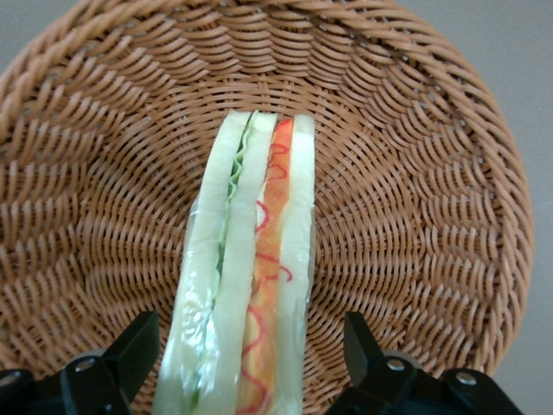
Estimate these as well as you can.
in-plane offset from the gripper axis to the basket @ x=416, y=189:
97 mm right, 58 mm up
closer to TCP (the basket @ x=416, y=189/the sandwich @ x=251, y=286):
the sandwich
